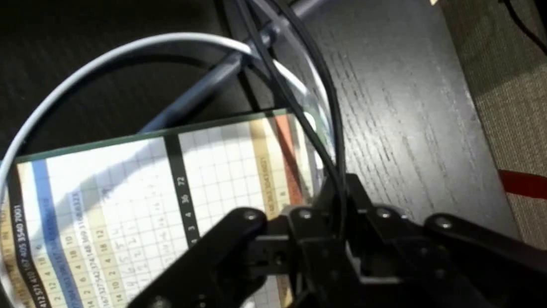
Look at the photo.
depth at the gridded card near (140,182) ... 170 millimetres
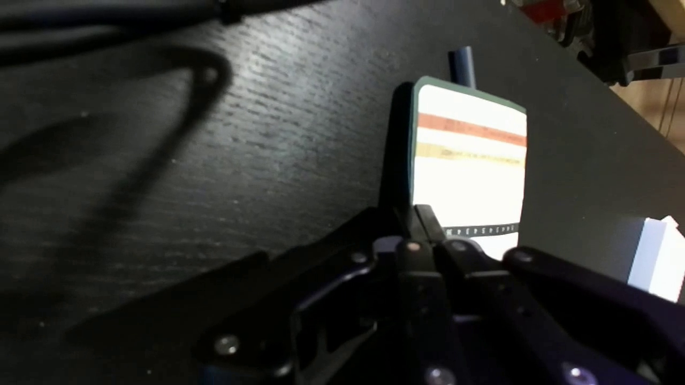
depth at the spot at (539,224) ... 261 millimetres
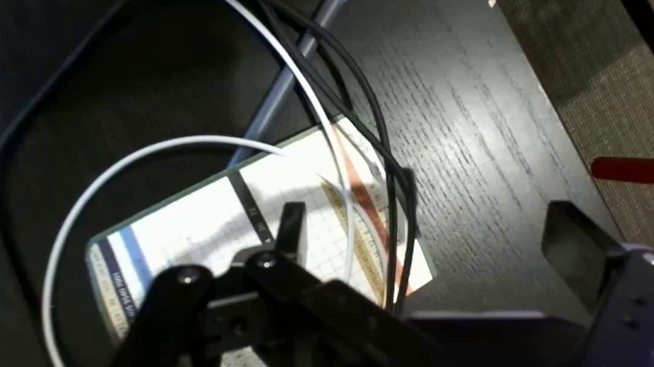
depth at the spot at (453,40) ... 226 millimetres
